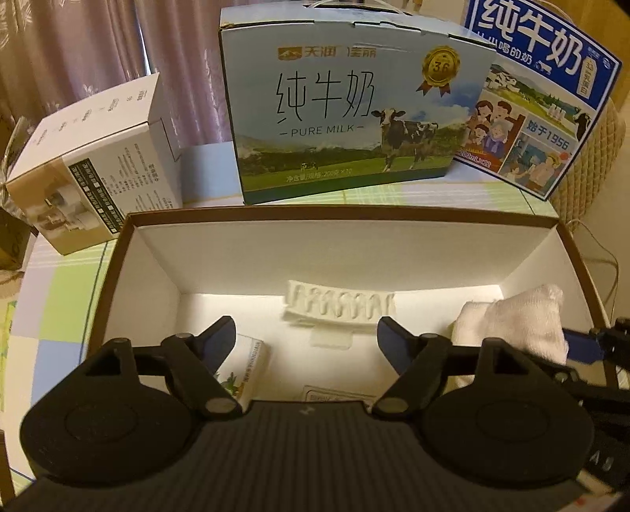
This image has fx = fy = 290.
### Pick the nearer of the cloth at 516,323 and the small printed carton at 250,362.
The cloth is nearer.

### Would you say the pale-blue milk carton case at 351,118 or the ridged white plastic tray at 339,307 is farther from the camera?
That's the pale-blue milk carton case.

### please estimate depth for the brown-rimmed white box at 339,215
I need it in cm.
The camera is 18.0 cm from the brown-rimmed white box at 339,215.

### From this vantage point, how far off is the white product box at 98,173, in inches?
Around 8.7 in.

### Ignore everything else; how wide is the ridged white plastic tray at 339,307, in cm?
2.9 cm

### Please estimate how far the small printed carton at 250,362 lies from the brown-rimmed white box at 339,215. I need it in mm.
Around 127 mm.

